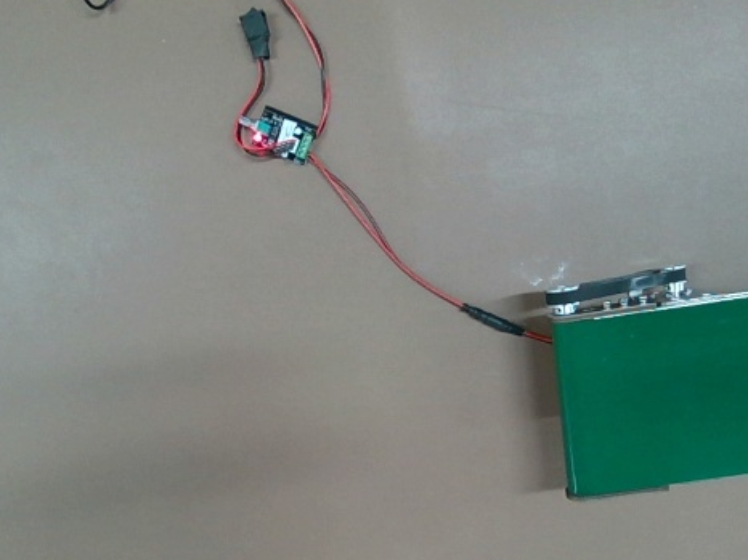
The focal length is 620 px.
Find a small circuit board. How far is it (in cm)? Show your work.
Location: (280, 130)
Edges: (256, 123), (310, 147)
Size in pixels = sqrt((310 - 256)^2 + (147 - 123)^2) = 59 px
Real size ≈ 5.1 cm
Depth = focal length * real size / size in pixels = 620 * 5.1 / 59 = 53.6 cm
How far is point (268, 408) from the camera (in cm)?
58.5
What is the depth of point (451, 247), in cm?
55.2
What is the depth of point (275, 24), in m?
0.523
